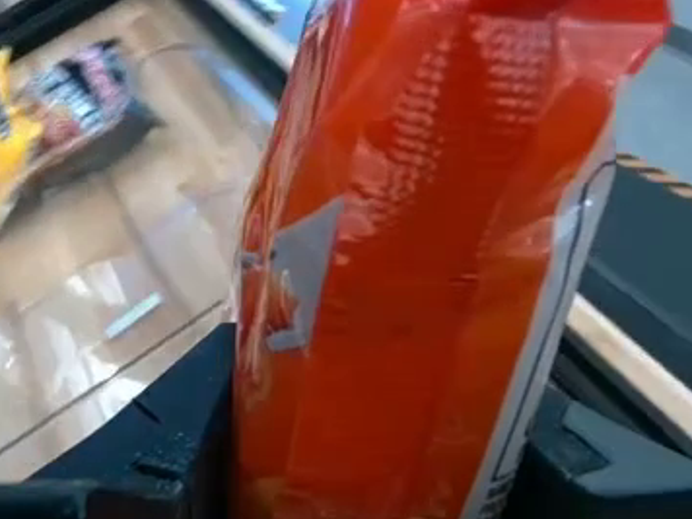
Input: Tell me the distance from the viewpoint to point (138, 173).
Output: 466 mm
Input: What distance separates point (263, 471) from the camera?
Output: 69 mm
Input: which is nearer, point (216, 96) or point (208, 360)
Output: Point (208, 360)
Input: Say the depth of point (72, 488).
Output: 37 mm
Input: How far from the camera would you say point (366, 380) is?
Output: 64 mm
